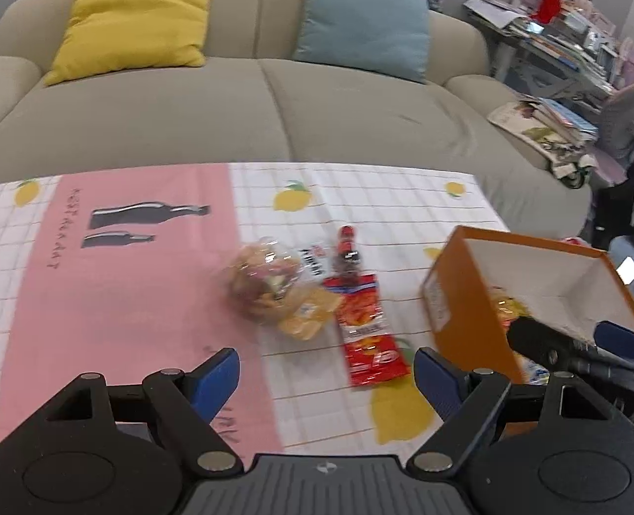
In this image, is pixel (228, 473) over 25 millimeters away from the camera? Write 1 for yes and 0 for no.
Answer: 1
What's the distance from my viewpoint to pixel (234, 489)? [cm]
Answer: about 5.2 centimeters
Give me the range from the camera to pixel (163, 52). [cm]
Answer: about 77.8 centimeters
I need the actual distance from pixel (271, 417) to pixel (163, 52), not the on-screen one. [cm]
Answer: about 89.0 centimeters
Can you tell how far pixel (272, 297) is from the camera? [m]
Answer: about 0.355 meters
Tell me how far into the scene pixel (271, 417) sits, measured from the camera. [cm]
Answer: about 31.1 centimeters
